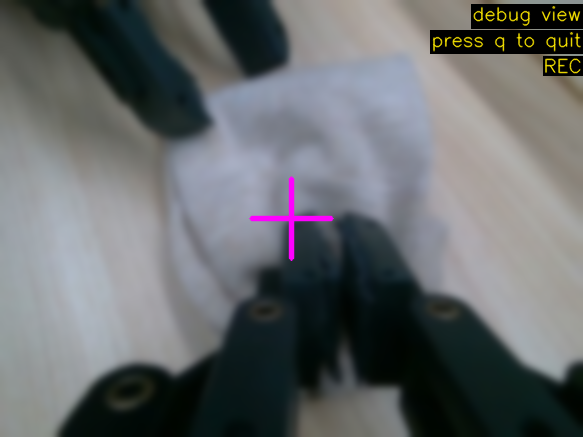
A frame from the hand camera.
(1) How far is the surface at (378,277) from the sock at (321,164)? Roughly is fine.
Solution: 39 millimetres.
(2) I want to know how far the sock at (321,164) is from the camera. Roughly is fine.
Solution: 99 millimetres.
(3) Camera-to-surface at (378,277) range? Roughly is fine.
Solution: 70 millimetres.
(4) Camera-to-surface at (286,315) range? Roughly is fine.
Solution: 62 millimetres.
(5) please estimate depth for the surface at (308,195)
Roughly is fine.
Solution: 98 millimetres.
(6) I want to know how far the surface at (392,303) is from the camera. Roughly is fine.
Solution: 70 millimetres.
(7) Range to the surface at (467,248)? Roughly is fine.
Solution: 134 millimetres.
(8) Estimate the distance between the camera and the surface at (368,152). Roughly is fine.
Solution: 100 millimetres.
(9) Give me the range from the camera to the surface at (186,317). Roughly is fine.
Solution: 116 millimetres.
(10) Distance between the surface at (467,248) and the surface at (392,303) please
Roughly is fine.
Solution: 77 millimetres.
